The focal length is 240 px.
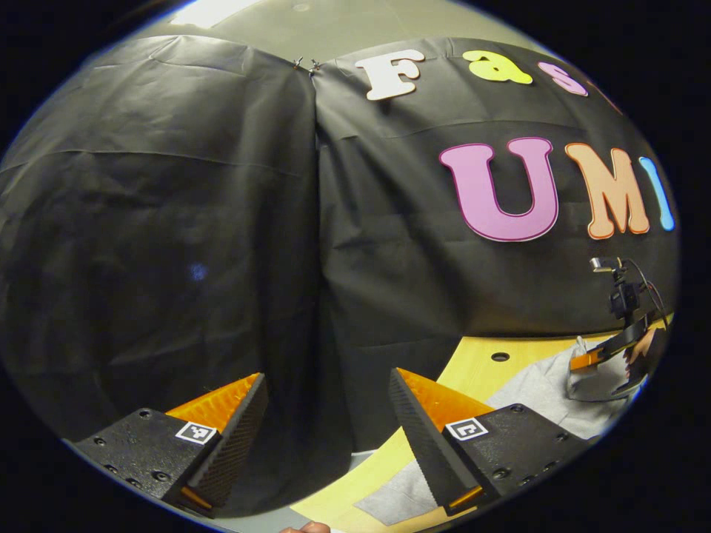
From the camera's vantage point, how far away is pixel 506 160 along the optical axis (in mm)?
497

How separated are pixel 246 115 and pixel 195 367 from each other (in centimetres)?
63.7

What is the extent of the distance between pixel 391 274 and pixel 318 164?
18.56 inches

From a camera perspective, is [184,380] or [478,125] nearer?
[184,380]

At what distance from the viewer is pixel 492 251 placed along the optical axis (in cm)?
57.8

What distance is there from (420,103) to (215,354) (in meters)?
0.936

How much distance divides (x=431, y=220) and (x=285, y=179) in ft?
1.358

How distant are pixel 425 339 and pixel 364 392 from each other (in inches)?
12.29

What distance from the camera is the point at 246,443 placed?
76 millimetres

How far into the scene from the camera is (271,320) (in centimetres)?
47.5

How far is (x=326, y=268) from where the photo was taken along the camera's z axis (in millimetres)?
717

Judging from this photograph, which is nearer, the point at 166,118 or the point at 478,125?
the point at 166,118

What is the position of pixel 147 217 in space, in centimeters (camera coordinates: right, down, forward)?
(-32.0, -9.1, 25.6)

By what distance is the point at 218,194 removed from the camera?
36.9cm

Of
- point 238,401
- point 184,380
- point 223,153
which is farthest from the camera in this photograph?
point 223,153

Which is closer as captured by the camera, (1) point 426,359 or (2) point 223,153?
(2) point 223,153

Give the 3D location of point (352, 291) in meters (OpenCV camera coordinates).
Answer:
(-0.009, 0.085, 0.711)

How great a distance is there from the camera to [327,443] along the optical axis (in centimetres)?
63.7

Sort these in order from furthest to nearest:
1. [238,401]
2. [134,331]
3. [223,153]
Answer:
1. [223,153]
2. [134,331]
3. [238,401]

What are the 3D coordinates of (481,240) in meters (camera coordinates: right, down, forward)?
(0.351, -0.082, 0.586)

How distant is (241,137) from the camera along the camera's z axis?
412 millimetres

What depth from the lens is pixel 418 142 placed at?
60.8 centimetres

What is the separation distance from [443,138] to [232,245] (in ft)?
2.134
